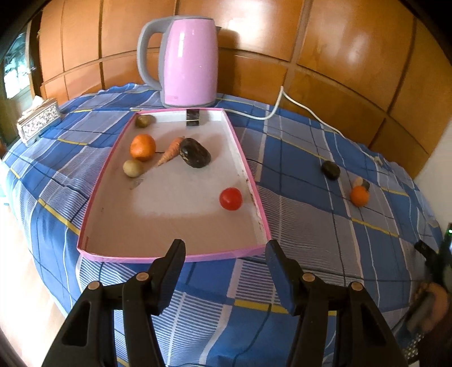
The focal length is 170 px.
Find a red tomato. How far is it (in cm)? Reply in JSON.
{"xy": [230, 198], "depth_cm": 18.8}
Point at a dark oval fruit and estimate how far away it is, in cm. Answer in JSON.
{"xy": [194, 153], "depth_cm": 21.8}
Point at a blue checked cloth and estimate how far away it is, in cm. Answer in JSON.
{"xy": [311, 226], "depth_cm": 20.6}
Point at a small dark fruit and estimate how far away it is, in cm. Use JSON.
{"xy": [330, 169], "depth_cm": 28.1}
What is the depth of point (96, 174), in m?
0.21
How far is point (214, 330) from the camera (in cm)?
12.0
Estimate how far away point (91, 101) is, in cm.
43.6
